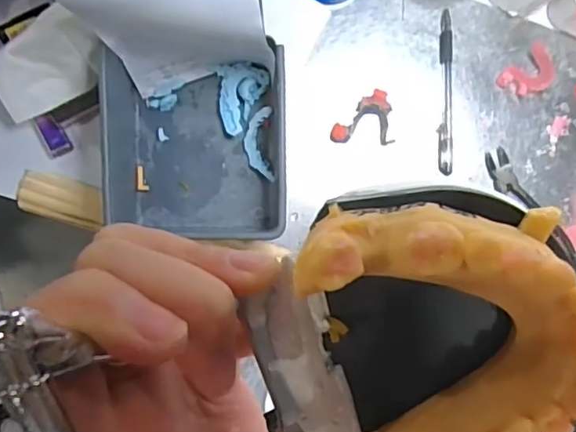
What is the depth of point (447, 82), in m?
0.567
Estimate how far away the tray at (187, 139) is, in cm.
52.9
